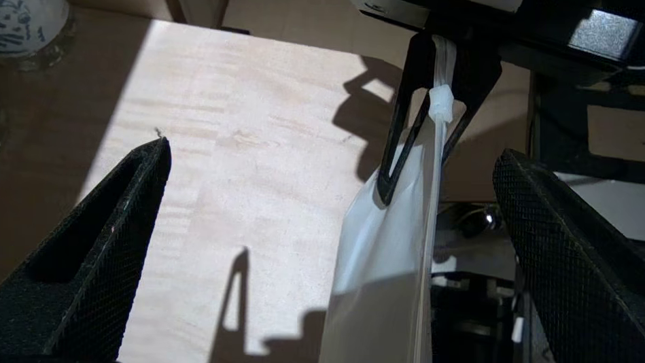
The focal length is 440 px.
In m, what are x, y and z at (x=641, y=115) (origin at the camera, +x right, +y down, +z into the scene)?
(0.300, -0.063, 0.430)

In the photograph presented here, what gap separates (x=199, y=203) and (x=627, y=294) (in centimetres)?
24.7

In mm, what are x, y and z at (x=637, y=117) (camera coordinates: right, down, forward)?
(295, -60, 430)

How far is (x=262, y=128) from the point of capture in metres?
0.31

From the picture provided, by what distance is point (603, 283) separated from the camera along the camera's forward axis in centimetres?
8.0

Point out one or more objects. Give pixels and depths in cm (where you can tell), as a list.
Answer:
- white slider (440, 103): 15.0 cm
- bag (385, 286)

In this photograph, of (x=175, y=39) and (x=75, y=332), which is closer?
(x=75, y=332)

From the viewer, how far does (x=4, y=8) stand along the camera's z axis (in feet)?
0.85

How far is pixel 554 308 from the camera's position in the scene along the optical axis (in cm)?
9.4

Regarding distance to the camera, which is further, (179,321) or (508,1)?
(179,321)

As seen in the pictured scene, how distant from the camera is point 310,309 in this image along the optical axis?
0.880ft

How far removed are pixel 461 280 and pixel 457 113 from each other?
70.0cm

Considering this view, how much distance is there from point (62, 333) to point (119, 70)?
0.29 m

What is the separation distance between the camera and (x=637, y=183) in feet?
1.31

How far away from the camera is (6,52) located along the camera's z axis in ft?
0.95

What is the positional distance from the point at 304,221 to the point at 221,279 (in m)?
0.06

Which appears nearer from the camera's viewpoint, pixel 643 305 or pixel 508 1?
pixel 643 305

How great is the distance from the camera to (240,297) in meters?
0.27
